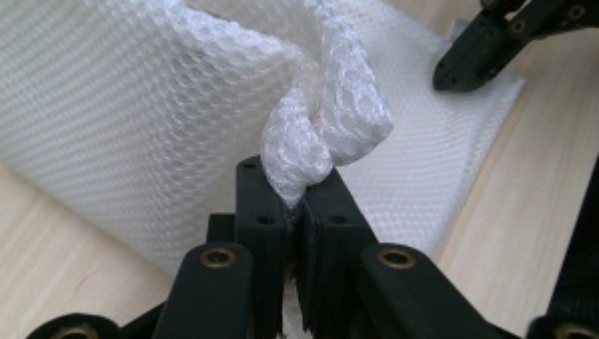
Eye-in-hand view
camera depth of pixel <425, 197>: 21.6 cm.
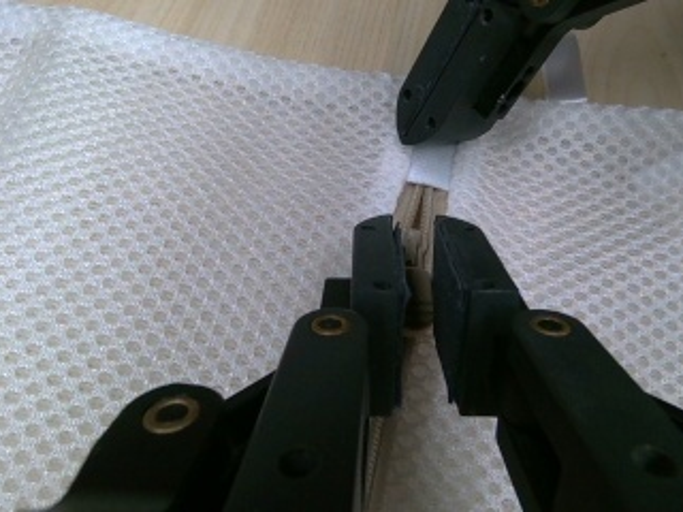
camera depth of pixel <671, 269>: 11.6 cm.
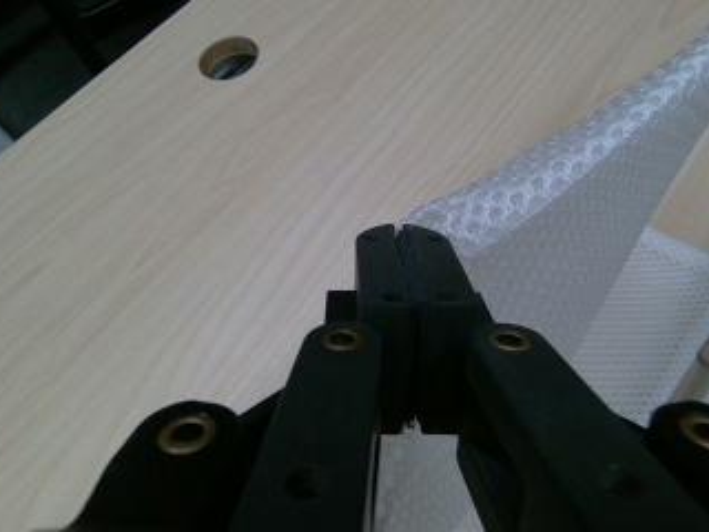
camera depth of pixel <275, 202>: 31.4 cm.
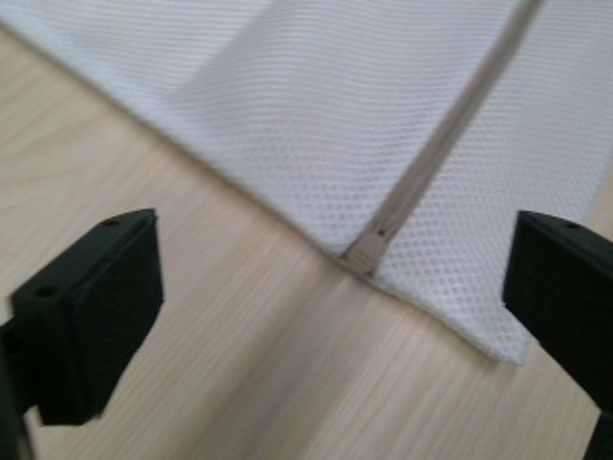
camera depth of pixel <347, 154>: 19.5 cm.
